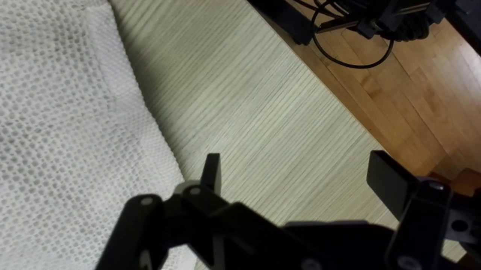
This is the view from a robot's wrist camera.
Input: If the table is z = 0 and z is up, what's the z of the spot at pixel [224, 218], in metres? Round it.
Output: Approx. 0.17 meters
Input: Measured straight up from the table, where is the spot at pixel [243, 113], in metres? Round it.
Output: Approx. 0.00 meters
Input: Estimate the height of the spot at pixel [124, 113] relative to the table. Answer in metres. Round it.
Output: Approx. 0.03 meters
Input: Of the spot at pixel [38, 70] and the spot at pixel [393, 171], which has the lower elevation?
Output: The spot at pixel [38, 70]
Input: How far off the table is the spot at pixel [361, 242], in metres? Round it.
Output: Approx. 0.18 meters
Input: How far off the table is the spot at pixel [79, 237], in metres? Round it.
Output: Approx. 0.04 meters
